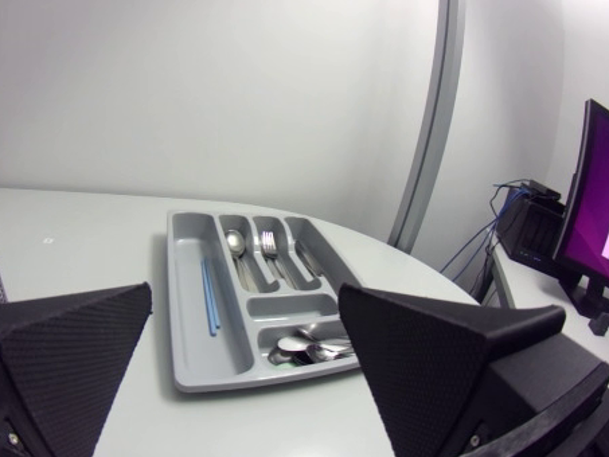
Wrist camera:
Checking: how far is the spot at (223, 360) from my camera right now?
320 mm
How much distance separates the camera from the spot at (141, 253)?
470 mm
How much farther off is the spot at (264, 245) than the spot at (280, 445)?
333 mm
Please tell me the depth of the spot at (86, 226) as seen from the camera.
492 mm
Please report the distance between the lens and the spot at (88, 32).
471 mm
